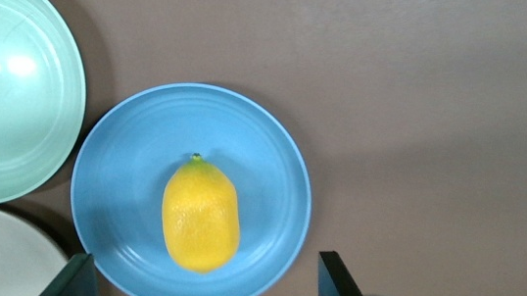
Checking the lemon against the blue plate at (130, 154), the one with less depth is the lemon.
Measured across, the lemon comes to 5.6 centimeters.
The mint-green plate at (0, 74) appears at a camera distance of 31.9 centimeters.
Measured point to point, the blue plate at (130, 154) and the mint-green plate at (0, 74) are 13.0 centimeters apart.
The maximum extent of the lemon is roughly 9.0 centimeters.
